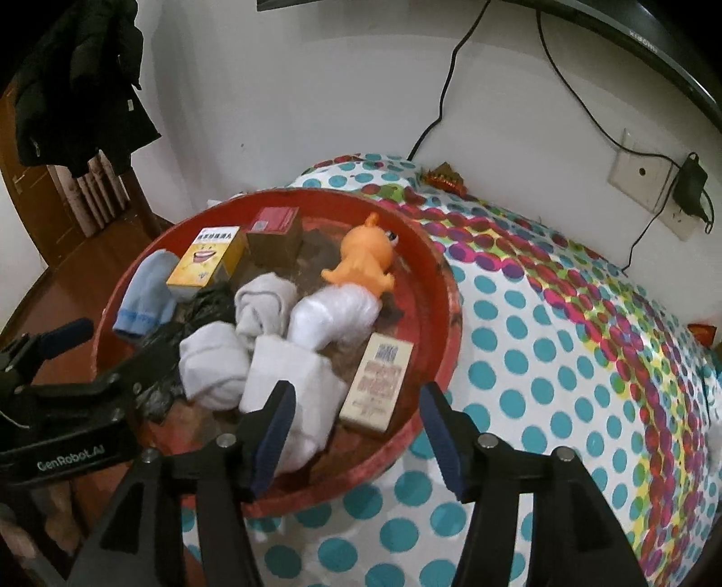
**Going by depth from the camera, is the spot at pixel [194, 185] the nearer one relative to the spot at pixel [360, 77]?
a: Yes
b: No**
b

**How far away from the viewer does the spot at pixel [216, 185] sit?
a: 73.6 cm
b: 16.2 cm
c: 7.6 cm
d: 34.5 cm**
a

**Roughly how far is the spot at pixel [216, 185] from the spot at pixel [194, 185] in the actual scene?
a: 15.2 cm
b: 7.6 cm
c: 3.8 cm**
a

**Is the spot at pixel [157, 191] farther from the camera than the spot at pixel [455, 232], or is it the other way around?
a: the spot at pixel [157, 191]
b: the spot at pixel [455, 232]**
a

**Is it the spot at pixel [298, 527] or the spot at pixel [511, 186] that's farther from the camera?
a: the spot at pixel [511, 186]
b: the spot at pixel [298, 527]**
a

